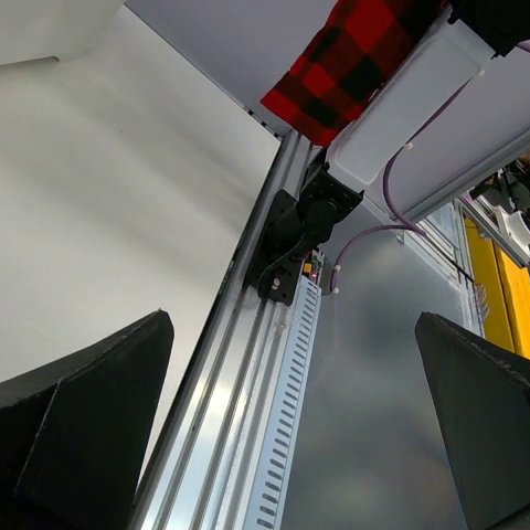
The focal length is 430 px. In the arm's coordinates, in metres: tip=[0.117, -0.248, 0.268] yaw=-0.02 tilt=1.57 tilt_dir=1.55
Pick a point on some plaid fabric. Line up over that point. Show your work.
Plaid fabric: pixel (367, 39)
Spot straight below the gripper: (55, 477)
Error right in the picture ≈ 0.075 m
Error up in the picture ≈ 0.348 m
Picture right, in the arm's axes = (cos(yaw), sin(yaw)) = (cos(-0.02), sin(-0.02)) = (1.000, -0.020)
Picture up, in the arm's axes = (-sin(yaw), cos(yaw)) = (0.020, 1.000)
Move = error right * picture right + error up * picture up = 0.075 * (1.000, -0.020) + 0.348 * (0.020, 1.000) = (0.082, 0.346) m
Goal = tip + move = (0.117, -0.248) + (0.082, 0.346) = (0.199, 0.098) m
Distance to move = sqrt(0.082^2 + 0.346^2) = 0.356 m
Lined up before the move (within 0.02 m)? 0.356 >= 0.02, so no
